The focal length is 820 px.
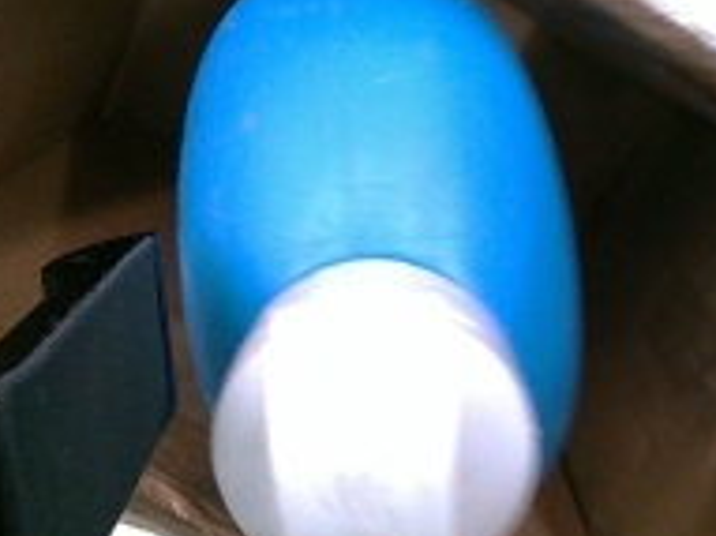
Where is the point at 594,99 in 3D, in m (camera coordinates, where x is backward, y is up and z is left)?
(-0.258, 0.054, -0.076)

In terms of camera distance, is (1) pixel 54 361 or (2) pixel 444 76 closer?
(1) pixel 54 361

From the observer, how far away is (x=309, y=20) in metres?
0.124

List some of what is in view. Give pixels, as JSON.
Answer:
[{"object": "blue-and-white bottle", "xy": [391, 320]}]

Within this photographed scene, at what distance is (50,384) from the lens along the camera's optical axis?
0.241 ft

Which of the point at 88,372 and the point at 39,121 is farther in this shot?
the point at 39,121

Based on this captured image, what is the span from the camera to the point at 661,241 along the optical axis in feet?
0.684

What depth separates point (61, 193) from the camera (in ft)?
0.654

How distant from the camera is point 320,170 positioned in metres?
0.111

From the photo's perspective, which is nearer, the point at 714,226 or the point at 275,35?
the point at 275,35

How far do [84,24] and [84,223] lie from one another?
0.050 metres

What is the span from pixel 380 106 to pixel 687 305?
0.103 meters

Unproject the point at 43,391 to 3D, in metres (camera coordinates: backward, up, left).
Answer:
(-0.073, -0.011, 0.027)

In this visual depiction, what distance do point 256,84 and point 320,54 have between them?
1.0cm

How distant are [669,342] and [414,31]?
100 mm

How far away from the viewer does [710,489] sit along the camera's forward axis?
146 millimetres

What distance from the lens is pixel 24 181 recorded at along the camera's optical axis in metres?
0.195

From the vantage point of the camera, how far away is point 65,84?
20.9 centimetres
